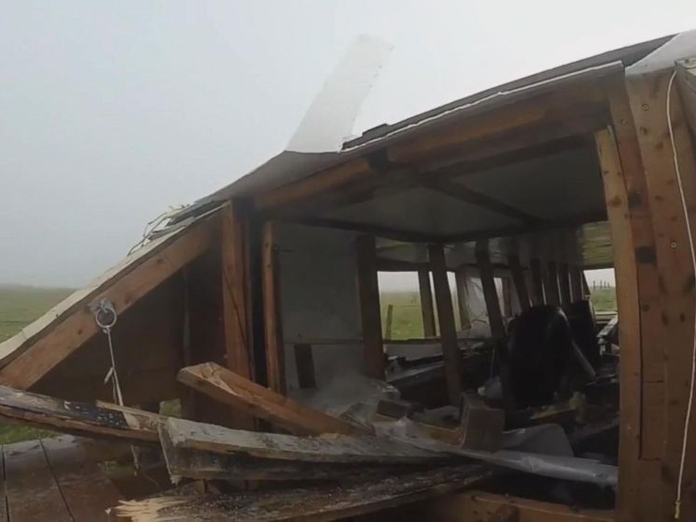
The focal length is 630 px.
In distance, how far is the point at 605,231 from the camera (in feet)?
20.7

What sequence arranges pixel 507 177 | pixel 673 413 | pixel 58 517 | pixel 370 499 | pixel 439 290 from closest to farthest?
pixel 673 413, pixel 370 499, pixel 58 517, pixel 507 177, pixel 439 290

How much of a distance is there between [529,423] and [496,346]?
2.28 m

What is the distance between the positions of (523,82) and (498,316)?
4.47 meters

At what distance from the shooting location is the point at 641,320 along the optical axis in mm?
1921

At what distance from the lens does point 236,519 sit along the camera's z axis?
2.11 meters

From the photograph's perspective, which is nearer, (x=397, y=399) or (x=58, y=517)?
(x=58, y=517)

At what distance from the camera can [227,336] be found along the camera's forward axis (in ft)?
12.1

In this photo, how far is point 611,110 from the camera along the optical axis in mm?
1970

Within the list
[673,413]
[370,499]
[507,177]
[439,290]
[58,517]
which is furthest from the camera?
[439,290]

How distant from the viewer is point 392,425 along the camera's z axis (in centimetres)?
325

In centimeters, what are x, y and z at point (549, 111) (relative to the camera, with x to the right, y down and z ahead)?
(70, -52, 217)

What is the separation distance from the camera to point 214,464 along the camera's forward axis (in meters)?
2.25

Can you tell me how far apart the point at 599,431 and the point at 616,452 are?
0.13 metres

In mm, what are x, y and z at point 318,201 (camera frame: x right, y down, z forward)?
(-163, -325, 3505)

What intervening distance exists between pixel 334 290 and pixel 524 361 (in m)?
1.45

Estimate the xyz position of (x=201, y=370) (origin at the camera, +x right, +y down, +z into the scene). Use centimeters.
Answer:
(-61, 46, 268)

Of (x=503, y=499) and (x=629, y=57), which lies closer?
(x=629, y=57)

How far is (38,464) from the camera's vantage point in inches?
149

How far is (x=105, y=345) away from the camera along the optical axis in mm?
4035

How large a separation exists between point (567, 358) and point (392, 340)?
260 centimetres

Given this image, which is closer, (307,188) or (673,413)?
(673,413)

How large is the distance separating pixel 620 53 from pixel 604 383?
3.37 metres
